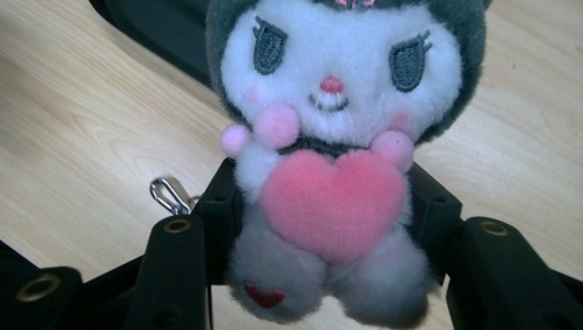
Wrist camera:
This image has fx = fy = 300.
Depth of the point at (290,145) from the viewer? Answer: The depth is 7.2 cm.
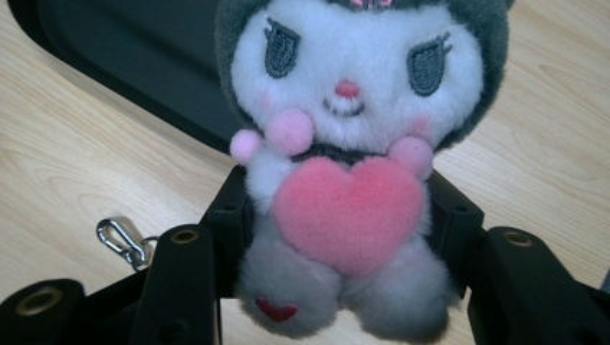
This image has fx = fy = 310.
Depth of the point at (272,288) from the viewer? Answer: The depth is 7.1 cm.
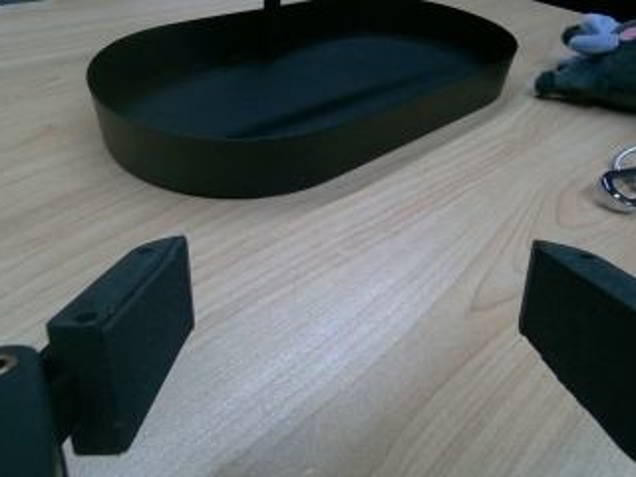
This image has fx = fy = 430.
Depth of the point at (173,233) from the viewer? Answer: The depth is 17.7 cm.
